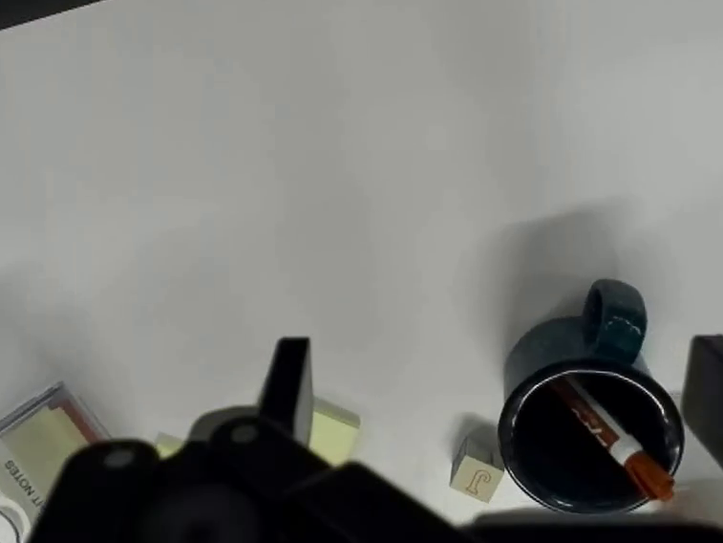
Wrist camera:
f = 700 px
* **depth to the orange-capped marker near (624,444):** 0.401 metres
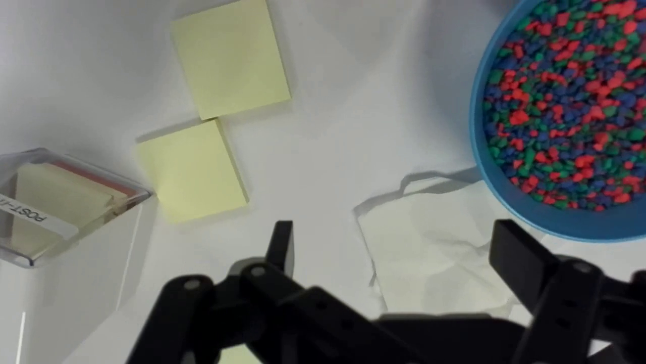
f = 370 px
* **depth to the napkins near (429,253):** 0.327 metres
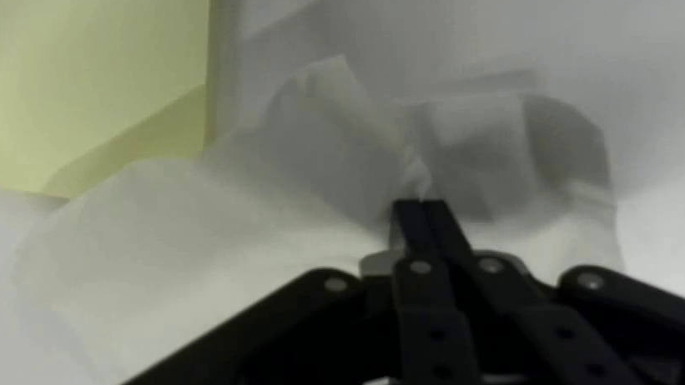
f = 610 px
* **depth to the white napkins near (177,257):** 0.180 metres
